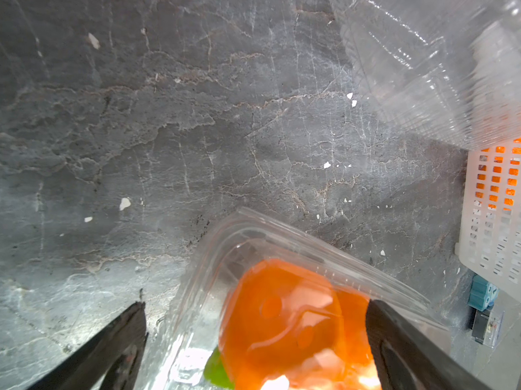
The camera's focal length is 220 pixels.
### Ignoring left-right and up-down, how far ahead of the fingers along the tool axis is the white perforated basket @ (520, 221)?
0.135 m

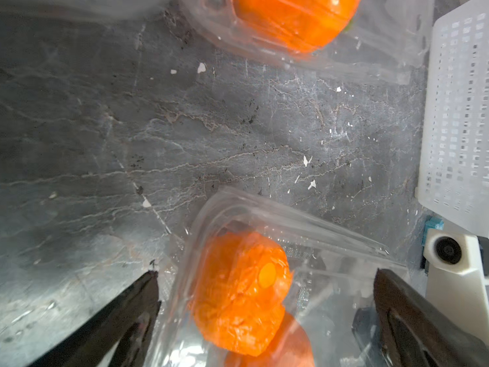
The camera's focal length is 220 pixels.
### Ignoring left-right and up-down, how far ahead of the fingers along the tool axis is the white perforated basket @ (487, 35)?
0.246 m

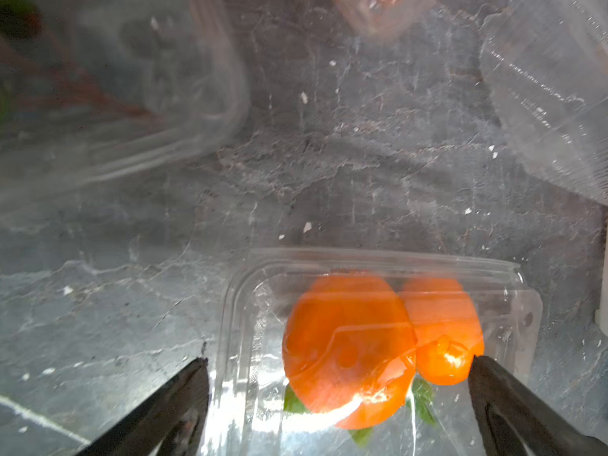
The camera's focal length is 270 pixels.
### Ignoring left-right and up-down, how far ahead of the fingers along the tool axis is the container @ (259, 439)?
0.029 m

